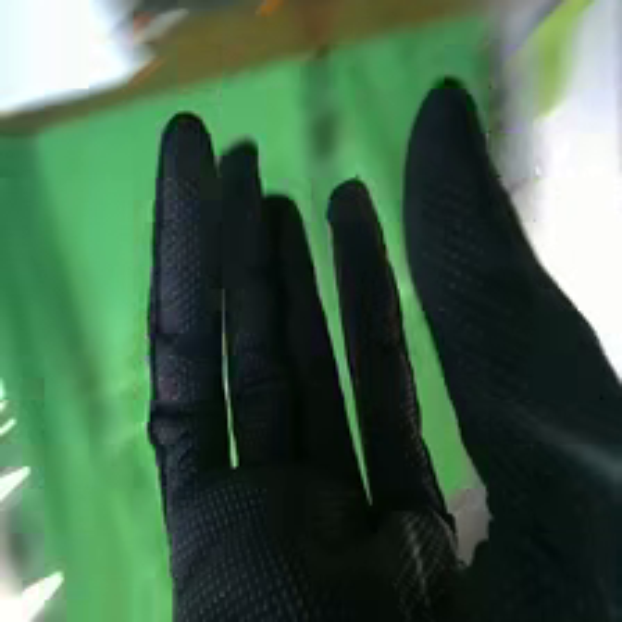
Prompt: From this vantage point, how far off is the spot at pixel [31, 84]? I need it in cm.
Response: 28 cm.

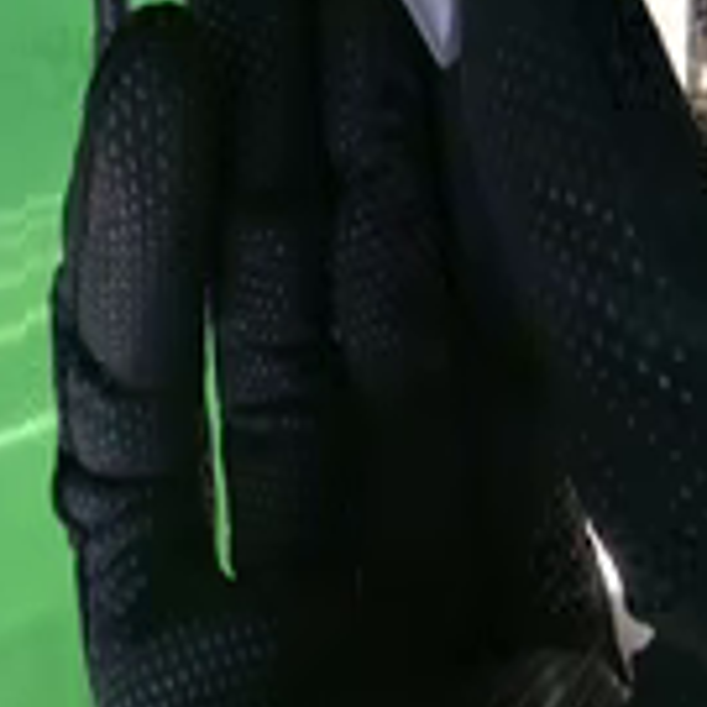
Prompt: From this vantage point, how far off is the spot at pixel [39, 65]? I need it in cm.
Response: 108 cm.

